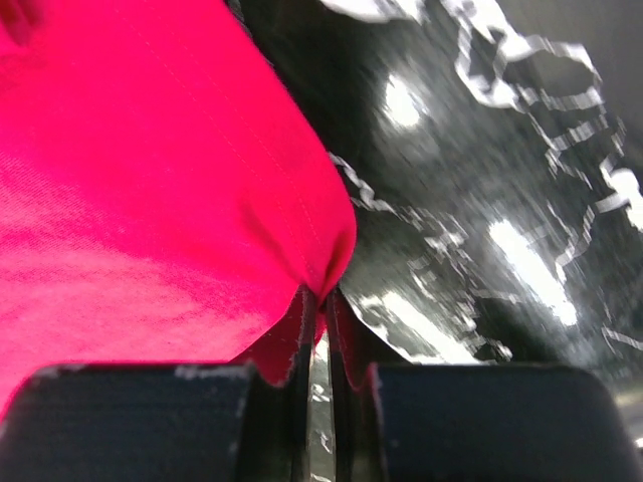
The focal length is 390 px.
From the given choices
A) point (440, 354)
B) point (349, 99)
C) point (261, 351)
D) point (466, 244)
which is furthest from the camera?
point (440, 354)

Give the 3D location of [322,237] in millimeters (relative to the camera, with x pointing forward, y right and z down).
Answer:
(132, -1, -3)

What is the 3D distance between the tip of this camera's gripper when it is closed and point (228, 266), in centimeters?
3.6

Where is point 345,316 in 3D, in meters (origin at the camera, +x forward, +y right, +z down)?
(0.112, 0.006, 0.020)

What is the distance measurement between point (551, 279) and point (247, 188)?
0.390ft

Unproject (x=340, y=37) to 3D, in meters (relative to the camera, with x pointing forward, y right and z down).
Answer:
(0.101, 0.004, -0.054)

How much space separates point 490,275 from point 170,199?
118 mm

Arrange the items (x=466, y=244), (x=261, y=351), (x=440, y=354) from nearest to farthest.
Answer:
(x=261, y=351)
(x=466, y=244)
(x=440, y=354)

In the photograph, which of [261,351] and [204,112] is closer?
[261,351]

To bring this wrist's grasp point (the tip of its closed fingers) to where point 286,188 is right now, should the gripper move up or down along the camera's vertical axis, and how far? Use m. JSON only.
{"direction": "up", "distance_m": 0.037}

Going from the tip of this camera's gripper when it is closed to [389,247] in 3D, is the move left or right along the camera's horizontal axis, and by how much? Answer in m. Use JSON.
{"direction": "right", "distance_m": 0.024}

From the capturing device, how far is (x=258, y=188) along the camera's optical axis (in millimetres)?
123

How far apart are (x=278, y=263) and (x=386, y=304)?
4.9 cm

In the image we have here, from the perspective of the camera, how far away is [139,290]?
0.145m

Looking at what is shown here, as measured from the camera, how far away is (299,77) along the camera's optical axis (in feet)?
0.349

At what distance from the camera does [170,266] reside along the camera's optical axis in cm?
13.9

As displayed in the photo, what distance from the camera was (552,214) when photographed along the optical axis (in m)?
0.133

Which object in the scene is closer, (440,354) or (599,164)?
(599,164)

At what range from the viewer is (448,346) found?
173 mm

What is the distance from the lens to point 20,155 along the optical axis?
4.52 inches

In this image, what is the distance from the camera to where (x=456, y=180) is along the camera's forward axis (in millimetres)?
125

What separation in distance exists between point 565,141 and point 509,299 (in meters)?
0.066

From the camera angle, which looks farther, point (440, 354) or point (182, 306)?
point (440, 354)

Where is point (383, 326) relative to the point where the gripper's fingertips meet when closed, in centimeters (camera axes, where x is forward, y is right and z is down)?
(1.6, 2.6, 1.5)

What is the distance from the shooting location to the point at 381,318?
0.532 ft

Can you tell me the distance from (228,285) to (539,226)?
0.112 meters

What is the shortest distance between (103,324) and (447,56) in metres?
0.157
